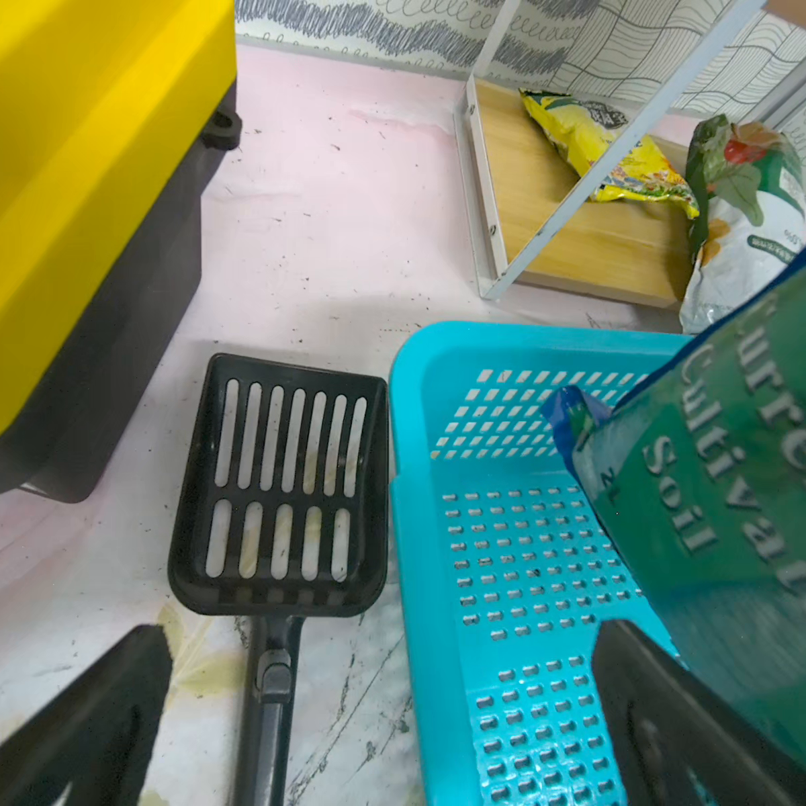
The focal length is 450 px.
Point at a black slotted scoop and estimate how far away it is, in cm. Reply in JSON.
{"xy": [280, 518], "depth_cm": 24.1}
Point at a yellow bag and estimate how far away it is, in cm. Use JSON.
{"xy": [580, 124], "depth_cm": 36.0}
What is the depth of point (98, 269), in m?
0.123
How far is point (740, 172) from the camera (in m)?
0.372
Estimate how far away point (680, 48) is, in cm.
51.7
